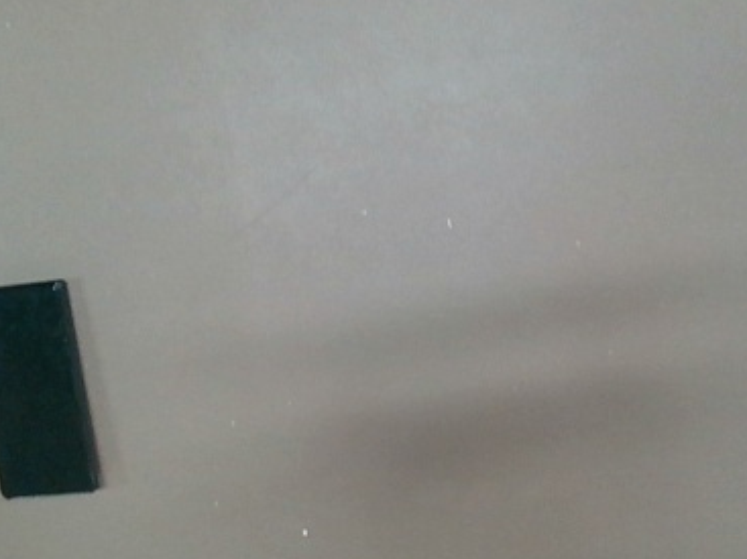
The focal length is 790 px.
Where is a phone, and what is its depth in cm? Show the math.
Location: (33, 387)
Edge pixels: (15, 284), (53, 494)
Size in the image = √((53 - 15)² + (494 - 284)²) = 213 px
True size ≈ 15.8 cm
Distance = focal length · true size / size in the image = 790 · 15.8 / 213 = 58.6 cm
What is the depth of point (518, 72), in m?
0.528
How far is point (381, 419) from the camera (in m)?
0.569
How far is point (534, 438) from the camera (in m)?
0.568
